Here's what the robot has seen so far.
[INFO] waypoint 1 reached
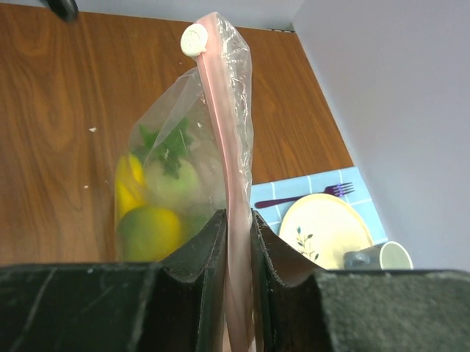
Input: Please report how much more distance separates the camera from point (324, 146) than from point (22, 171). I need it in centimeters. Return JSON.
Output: {"result_cm": 23.5}
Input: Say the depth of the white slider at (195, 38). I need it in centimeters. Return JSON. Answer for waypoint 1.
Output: {"result_cm": 13.7}
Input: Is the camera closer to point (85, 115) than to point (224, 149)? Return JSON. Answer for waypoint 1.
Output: {"result": false}
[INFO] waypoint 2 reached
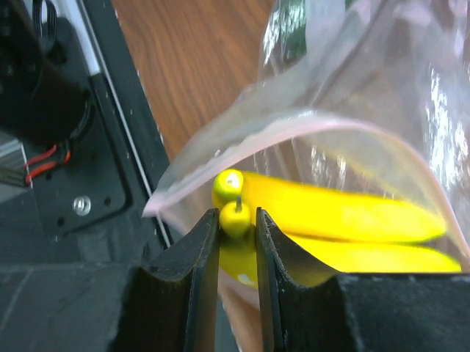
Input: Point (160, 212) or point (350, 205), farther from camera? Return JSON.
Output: {"result": "point (160, 212)"}
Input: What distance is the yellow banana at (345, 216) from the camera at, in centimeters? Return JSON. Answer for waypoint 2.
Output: {"result_cm": 17.2}
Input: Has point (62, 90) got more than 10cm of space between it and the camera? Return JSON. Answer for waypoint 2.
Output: {"result": true}
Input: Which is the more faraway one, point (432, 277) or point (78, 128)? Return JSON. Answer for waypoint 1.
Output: {"result": "point (78, 128)"}
